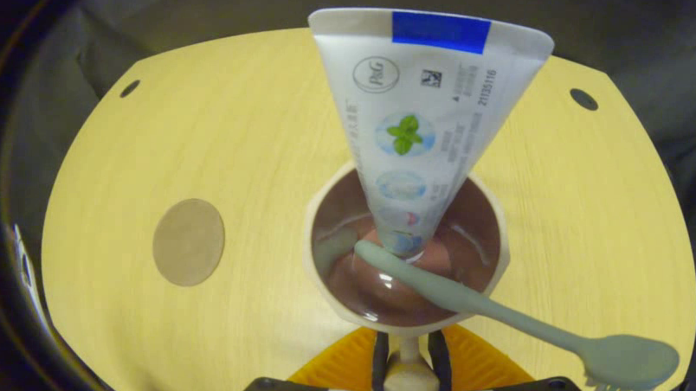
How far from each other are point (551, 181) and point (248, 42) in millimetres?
534

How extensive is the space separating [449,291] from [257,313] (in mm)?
189

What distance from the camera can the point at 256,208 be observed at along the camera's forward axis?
262 millimetres

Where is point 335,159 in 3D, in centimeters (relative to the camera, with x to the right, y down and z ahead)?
(-1.3, -4.0, 27.8)

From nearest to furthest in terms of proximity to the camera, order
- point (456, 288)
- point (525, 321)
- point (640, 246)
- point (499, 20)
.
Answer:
point (525, 321) < point (456, 288) < point (640, 246) < point (499, 20)

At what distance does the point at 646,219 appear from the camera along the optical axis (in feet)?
0.64

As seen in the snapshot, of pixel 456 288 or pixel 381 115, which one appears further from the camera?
pixel 456 288

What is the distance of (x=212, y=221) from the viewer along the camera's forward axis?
0.26 m

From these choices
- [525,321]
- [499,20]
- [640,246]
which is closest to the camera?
[525,321]

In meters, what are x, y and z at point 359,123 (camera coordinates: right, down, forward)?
(0.003, -0.023, 0.075)

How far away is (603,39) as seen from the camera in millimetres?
253

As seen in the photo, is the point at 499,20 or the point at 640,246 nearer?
the point at 640,246

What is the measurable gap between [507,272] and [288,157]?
0.813 ft

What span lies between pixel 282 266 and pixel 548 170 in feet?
0.96

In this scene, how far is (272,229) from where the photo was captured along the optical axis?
25.1 cm

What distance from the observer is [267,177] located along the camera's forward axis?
10.88 inches

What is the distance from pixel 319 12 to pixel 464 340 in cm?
14.7

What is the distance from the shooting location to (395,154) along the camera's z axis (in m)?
0.08

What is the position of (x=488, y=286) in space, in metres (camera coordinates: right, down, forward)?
(0.053, 0.041, 0.093)

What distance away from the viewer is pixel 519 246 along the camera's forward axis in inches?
8.48

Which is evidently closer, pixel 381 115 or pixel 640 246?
pixel 381 115

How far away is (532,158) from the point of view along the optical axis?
0.837ft

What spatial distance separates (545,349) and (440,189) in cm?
22.7
